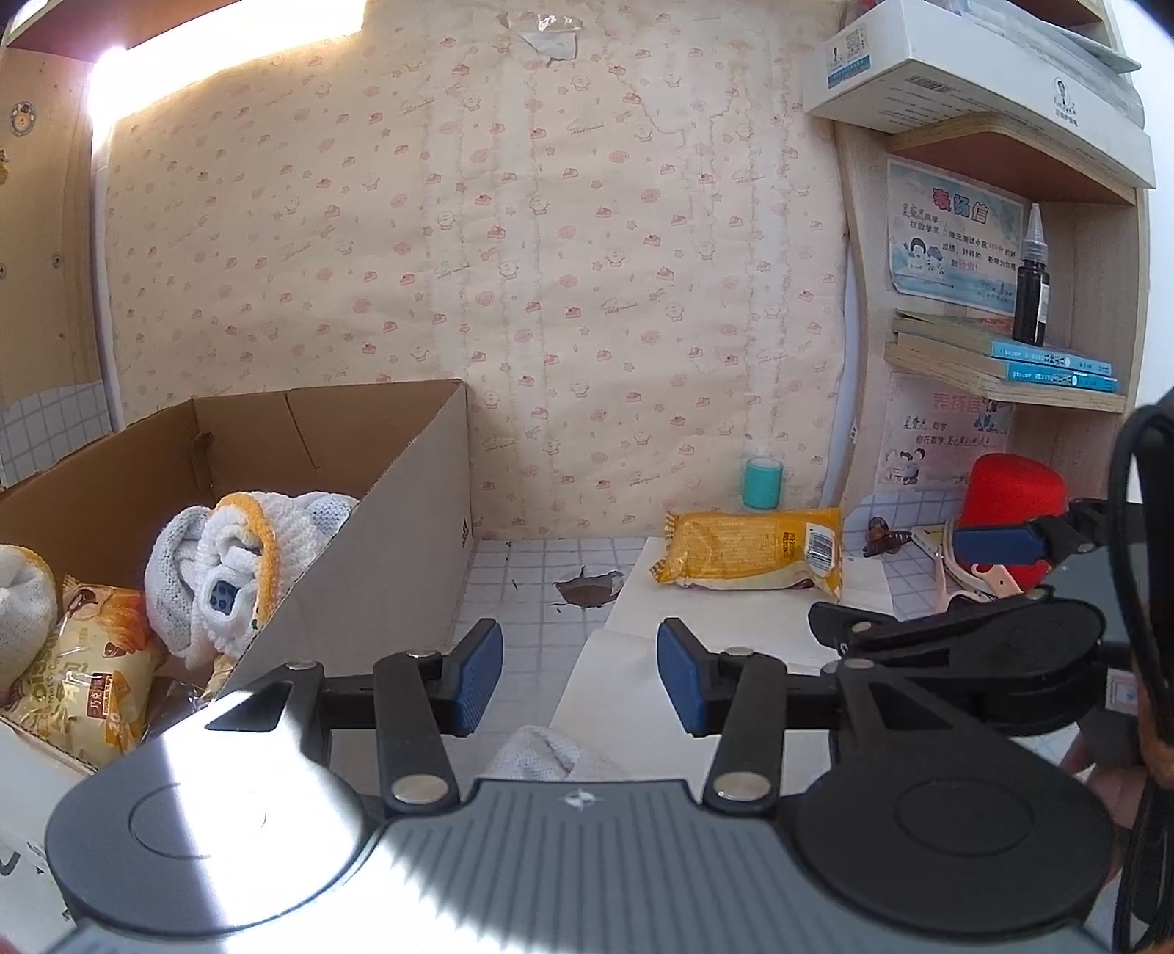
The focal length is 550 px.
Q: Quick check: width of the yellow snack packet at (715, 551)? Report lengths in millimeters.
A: 45 mm
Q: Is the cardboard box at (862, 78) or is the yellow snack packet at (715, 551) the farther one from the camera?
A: the yellow snack packet
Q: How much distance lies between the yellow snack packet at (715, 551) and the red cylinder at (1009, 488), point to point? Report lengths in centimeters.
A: 20.1 cm
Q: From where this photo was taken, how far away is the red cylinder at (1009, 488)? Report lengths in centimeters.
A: 26.6 cm
